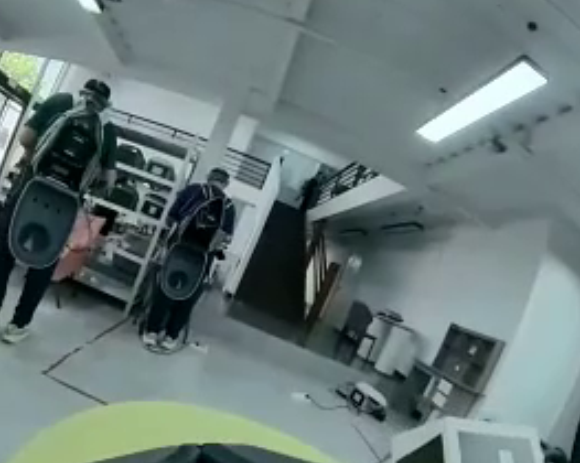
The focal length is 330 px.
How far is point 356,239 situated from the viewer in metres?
6.764

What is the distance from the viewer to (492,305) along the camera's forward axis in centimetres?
365.6

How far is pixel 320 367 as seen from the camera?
12.115 feet

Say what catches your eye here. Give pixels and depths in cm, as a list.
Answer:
- table (155,435): 36.0 cm

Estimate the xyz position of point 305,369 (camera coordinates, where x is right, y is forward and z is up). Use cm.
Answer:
(22.5, 363.9, -155.5)

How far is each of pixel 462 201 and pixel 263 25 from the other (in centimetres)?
304.1

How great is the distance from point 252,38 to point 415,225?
3.784 metres

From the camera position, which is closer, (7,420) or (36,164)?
(7,420)

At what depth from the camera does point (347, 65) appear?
9.016ft

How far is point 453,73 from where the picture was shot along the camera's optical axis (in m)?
2.373

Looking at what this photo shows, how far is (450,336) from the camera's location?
3.947 m

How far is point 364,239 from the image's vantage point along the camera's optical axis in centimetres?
682.9

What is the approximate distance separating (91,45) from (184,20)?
5.020 ft

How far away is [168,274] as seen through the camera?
2.388 meters

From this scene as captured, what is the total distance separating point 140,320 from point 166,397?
1236 millimetres

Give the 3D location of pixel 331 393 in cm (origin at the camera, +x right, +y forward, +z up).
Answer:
(50.5, 331.5, -168.1)

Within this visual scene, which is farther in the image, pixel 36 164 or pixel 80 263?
pixel 80 263
